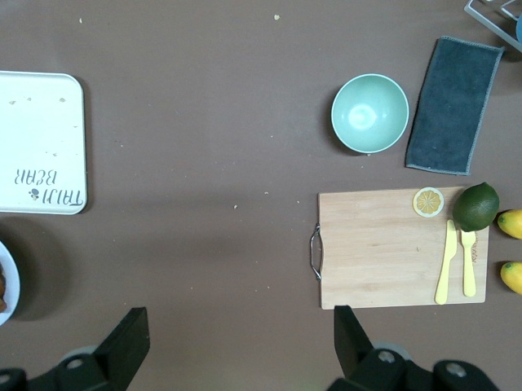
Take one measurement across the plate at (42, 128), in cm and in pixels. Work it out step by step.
Actual span ≈ 26.5 cm
Edges: (43, 73), (43, 213)
Span in pixels = 213 - 73 = 140 px
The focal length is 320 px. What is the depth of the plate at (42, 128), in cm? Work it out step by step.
Distance from the camera = focal length × actual span / span in pixels = 320 × 26.5 / 140 = 60.6 cm
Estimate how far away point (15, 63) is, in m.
0.58
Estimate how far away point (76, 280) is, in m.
0.64
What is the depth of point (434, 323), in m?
0.64
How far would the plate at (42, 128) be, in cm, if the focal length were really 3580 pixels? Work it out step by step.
Distance from the camera = focal length × actual span / span in pixels = 3580 × 26.5 / 140 = 677.6 cm
